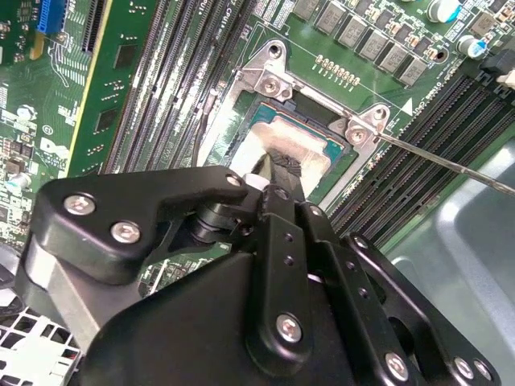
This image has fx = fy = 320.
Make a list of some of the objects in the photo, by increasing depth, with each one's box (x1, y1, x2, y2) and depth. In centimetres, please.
green motherboard: [0, 0, 515, 249]; 11.3 cm
cylindrical capacitor: [457, 35, 488, 60]; 12.3 cm
black memory slot: [331, 74, 515, 246]; 14.4 cm
cylindrical capacitor: [17, 105, 37, 121]; 15.4 cm
black memory slot: [104, 0, 171, 173]; 15.6 cm
cylindrical capacitor: [5, 173, 31, 195]; 17.7 cm

